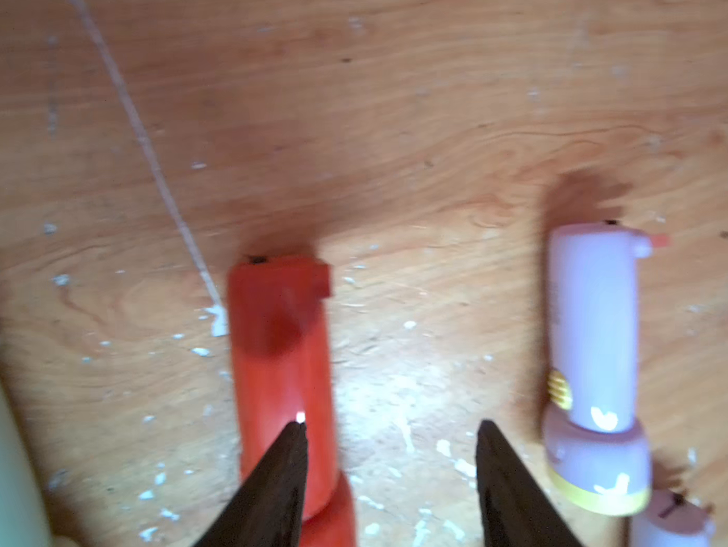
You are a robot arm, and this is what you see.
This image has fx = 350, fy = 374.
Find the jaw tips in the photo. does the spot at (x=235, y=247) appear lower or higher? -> higher
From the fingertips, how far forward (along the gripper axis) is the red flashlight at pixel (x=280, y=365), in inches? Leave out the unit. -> 1.2
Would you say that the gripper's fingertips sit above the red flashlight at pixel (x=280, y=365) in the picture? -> no
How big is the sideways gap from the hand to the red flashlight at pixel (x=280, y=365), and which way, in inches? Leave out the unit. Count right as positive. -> -1.5
